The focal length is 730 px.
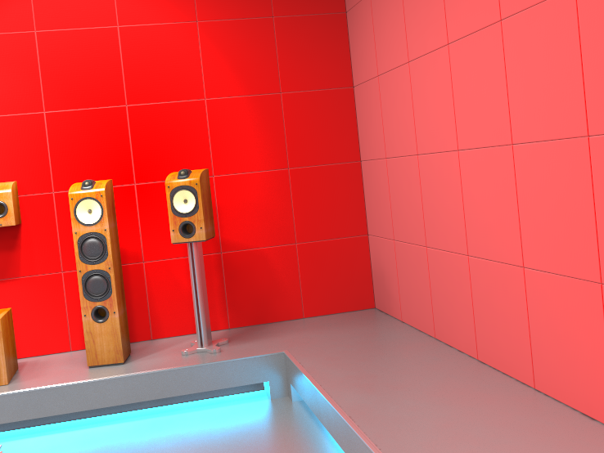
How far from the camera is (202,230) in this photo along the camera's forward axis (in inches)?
161

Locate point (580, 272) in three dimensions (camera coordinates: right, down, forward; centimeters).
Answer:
(98, 16, 260)

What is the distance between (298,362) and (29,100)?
230cm

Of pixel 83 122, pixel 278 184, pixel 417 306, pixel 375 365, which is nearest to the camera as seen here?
pixel 375 365

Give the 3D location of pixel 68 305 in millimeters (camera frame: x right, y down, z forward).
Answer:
(-1457, 492, 4507)

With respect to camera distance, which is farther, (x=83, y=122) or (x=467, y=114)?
(x=83, y=122)

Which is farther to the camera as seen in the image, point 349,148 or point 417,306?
point 349,148

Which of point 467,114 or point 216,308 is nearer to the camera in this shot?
point 467,114

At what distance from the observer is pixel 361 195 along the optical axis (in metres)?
4.90

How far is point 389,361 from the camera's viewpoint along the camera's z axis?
362cm

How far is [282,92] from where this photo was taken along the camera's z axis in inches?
187

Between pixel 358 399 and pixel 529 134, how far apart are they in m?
1.29

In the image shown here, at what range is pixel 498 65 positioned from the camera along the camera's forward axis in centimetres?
297

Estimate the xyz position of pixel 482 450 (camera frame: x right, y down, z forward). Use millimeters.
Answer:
(598, 741, 2463)

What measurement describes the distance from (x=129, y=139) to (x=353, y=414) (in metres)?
2.44

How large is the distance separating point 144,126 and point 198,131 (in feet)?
1.12

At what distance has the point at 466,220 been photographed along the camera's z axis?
3.43 meters

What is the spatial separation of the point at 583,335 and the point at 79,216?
266 cm

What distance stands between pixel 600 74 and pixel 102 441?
2783mm

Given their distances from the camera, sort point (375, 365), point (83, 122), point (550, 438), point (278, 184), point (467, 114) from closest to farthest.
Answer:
1. point (550, 438)
2. point (467, 114)
3. point (375, 365)
4. point (83, 122)
5. point (278, 184)

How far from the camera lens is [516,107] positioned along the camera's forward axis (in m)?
2.87

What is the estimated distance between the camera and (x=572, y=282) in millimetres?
2656

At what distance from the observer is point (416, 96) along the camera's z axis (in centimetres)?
383
